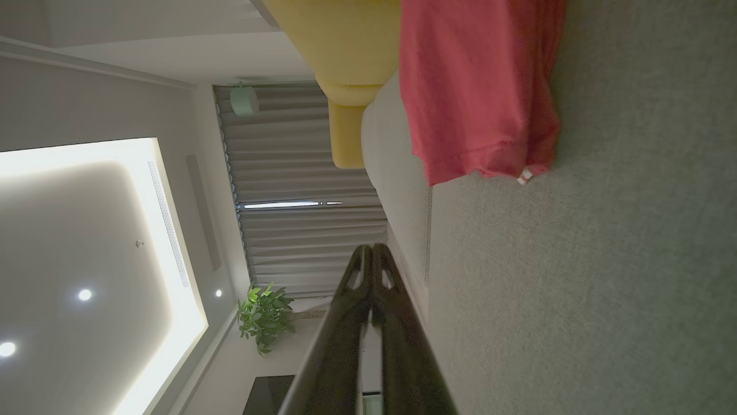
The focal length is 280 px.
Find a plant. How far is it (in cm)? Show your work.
Pixel: (265, 310)
Edges: (240, 335), (286, 297)
Apparent size = √((286 - 240)² + (335 - 297)²) = 60 px
Actual size ≈ 69.1 cm
Distance from the camera = focal length × actual size / apparent size = 280 × 69.1 / 60 = 322.5 cm
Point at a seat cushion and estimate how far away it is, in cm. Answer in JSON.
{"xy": [407, 203], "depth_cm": 66.2}
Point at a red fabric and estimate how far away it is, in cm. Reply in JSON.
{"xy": [477, 44], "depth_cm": 15.5}
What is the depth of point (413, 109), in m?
0.206
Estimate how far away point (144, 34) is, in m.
1.472
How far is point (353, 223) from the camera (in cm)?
394.2
